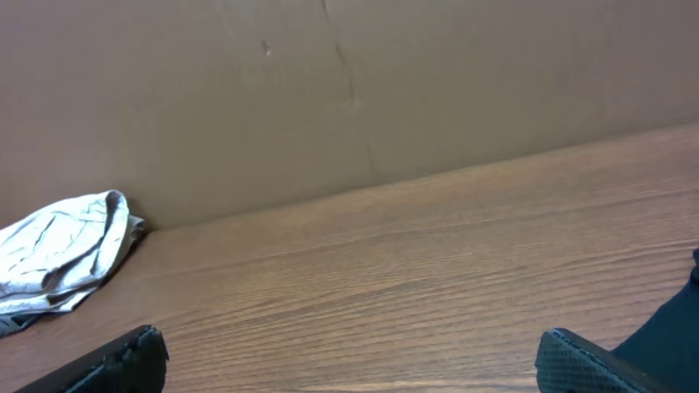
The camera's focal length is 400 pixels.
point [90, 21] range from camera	23 in
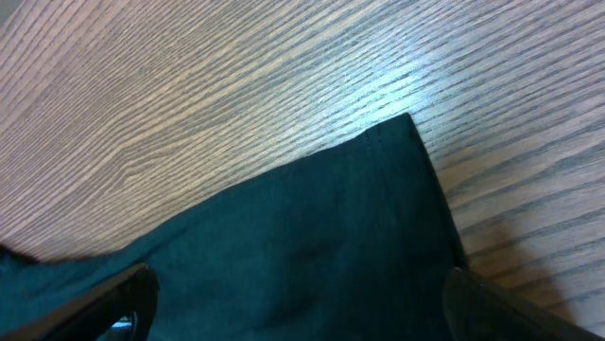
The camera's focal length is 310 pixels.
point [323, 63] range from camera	6 in
